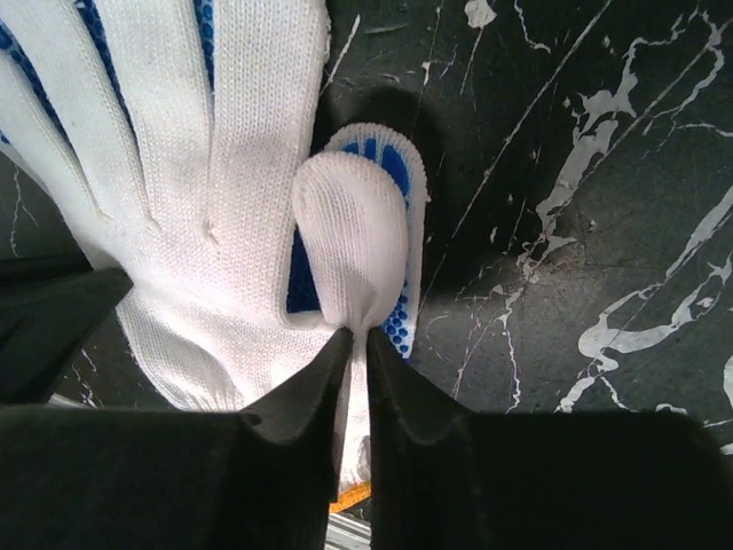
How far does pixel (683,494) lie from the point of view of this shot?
Pixel (683,494) sits about 2.9 centimetres away.
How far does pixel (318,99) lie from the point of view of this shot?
Pixel (318,99) sits about 12.3 centimetres away.
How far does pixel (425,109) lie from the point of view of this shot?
Pixel (425,109) sits about 11.6 centimetres away.
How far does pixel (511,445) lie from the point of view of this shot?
Pixel (511,445) sits about 3.1 centimetres away.
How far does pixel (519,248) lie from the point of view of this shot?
Pixel (519,248) sits about 13.0 centimetres away.
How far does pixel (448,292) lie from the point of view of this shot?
Pixel (448,292) sits about 14.7 centimetres away.
